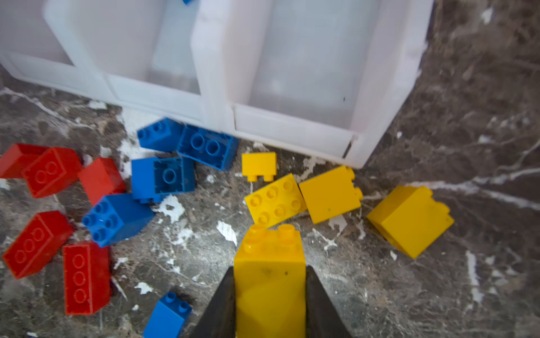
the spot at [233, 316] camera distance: 3 in
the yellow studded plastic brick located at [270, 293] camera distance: 3 in
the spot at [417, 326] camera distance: 6 in
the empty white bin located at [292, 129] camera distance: 6 in
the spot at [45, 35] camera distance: 8 in
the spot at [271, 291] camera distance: 3 in
